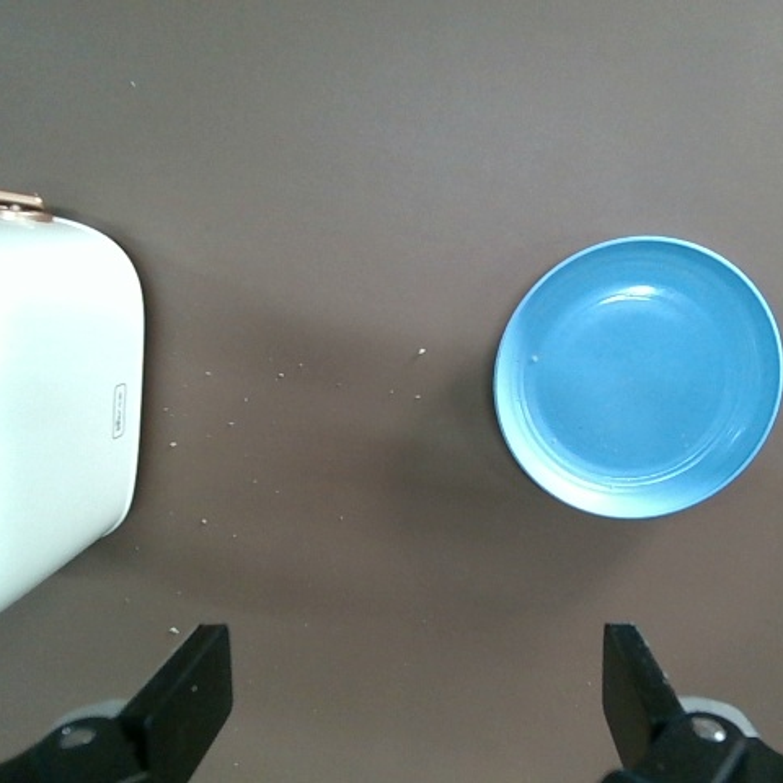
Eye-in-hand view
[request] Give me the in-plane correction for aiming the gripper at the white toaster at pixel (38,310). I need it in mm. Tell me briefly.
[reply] Go 211 mm to the left and 93 mm up.
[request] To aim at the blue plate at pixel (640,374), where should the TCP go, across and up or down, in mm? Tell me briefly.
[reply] Shift it 139 mm to the right and 54 mm up.
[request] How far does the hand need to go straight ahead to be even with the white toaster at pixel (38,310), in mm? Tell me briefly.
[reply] It's 173 mm.
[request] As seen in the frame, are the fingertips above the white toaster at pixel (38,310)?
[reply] No.
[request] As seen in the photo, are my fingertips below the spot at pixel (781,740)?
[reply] No.
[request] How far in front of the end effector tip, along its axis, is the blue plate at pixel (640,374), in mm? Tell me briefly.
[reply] 291 mm ahead.
